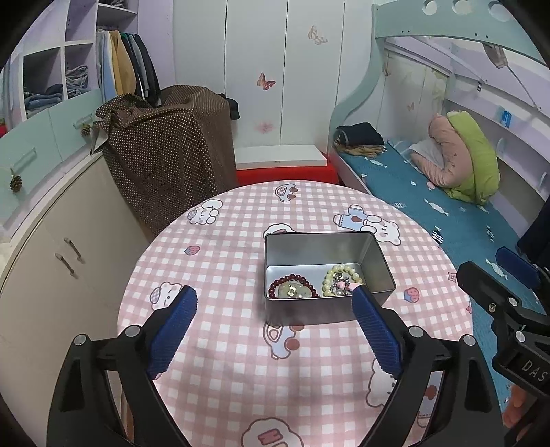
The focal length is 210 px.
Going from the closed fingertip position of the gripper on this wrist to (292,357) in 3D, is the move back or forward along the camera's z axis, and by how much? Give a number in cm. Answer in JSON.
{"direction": "forward", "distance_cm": 8.1}

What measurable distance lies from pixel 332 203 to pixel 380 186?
794 millimetres

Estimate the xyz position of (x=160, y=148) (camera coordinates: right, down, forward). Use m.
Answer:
(-0.462, -0.326, 0.710)

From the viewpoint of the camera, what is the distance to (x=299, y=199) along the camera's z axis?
438 mm

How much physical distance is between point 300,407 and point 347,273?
198 millimetres

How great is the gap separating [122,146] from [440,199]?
168.3cm

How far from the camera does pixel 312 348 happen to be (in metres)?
0.220

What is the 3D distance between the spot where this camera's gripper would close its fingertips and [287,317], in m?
0.110

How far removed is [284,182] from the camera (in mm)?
485

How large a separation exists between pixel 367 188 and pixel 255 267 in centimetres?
97.4

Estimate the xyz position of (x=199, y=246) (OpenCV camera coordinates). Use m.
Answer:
(-0.128, 0.027, 0.339)

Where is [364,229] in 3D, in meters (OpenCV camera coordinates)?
(0.163, -0.001, 0.371)

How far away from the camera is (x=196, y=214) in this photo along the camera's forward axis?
401mm

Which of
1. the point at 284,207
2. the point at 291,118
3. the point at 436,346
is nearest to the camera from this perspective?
the point at 436,346

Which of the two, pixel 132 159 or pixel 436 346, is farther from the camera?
pixel 132 159

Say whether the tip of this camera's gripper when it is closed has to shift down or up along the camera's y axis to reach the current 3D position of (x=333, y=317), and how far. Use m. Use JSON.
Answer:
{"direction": "down", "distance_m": 0.067}

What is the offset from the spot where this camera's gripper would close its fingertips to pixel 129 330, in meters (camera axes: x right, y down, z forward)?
(-0.059, 0.006, -0.067)

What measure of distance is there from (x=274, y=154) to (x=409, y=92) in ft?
4.260

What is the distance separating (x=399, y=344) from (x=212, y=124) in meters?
0.971

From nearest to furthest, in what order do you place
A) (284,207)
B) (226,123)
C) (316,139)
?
(284,207) → (226,123) → (316,139)

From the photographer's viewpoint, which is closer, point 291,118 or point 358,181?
point 358,181

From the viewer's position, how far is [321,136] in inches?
60.12

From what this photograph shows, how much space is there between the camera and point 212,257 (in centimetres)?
32.2

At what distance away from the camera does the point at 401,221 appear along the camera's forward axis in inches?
15.38

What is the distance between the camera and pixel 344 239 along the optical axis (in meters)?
0.273

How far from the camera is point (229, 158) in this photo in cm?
110.1

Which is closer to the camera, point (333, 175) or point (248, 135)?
point (333, 175)
